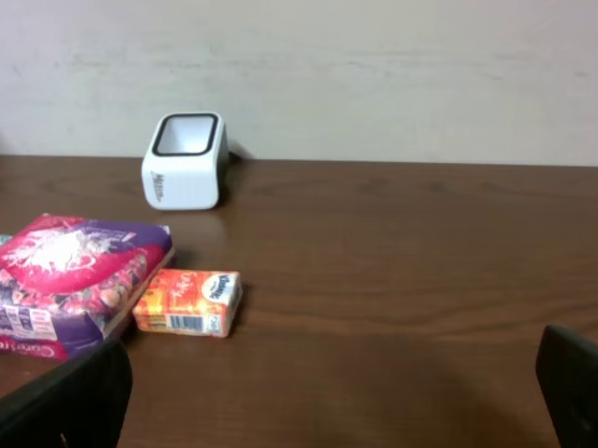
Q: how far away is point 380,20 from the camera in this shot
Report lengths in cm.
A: It's roughly 49.5 centimetres from the lens.
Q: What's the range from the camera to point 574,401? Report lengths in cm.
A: It's 7.8 centimetres away.
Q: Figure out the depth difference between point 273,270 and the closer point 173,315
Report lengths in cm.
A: 7.9 centimetres.
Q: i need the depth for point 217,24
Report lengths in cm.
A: Depth: 53.0 centimetres.
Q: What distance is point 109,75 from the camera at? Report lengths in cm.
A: 58.9 centimetres, roughly.
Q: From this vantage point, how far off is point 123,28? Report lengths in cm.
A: Its depth is about 55.1 centimetres.
